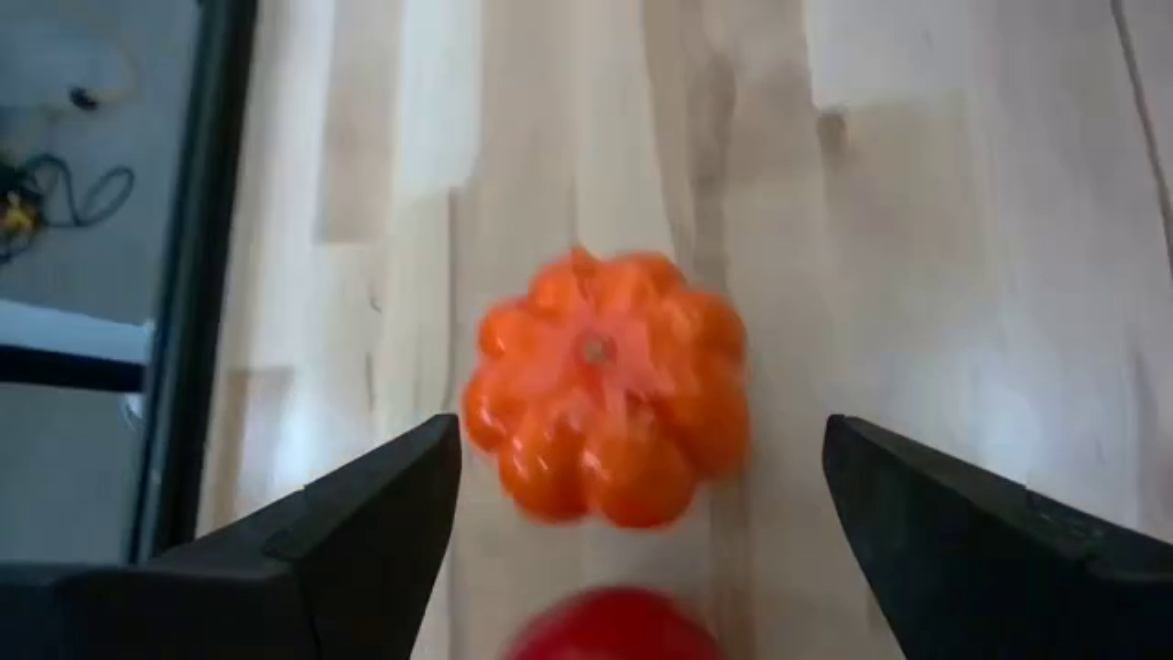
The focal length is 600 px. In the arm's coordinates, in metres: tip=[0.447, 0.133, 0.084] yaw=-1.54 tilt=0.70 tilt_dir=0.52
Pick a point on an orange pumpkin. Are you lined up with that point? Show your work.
Orange pumpkin: at (605, 387)
Spot straight below the gripper: (691, 450)
Offset right in the image ≈ -0.018 m
Offset up in the image ≈ 0.015 m
Image right, in the arm's axes = (cos(yaw), sin(yaw)) = (cos(-1.54), sin(-1.54)) = (0.031, -1.000)
Image up, in the arm's axes = (-sin(yaw), cos(yaw)) = (1.000, 0.031)
Move = offset right · image right + offset up · image up = -0.018 · (0.031, -1.000) + 0.015 · (1.000, 0.031) = (0.014, 0.018) m
New position = tip + move = (0.447, 0.133) + (0.014, 0.018) = (0.461, 0.151) m
Distance to move = √(0.014² + 0.018²) = 0.023 m
Lined up (within 0.02 m)? 0.023 ≥ 0.02, so no
